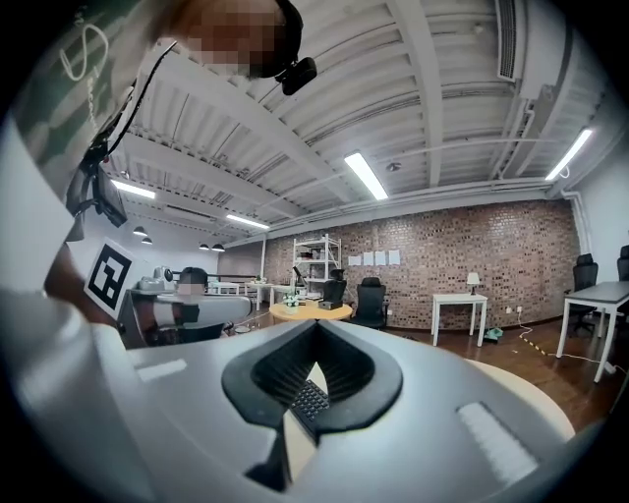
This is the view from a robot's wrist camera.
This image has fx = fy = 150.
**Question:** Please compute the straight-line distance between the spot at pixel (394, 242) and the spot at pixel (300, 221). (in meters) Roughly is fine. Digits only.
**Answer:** 2.5

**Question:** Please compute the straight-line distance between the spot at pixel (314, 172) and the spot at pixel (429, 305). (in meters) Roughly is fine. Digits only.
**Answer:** 3.1

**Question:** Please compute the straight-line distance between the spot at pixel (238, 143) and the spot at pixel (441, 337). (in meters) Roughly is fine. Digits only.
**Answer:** 4.6

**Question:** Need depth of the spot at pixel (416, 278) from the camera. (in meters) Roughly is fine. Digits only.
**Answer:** 2.5

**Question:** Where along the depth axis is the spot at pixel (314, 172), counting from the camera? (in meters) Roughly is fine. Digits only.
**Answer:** 2.1

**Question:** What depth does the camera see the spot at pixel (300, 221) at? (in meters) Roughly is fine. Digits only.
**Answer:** 4.2

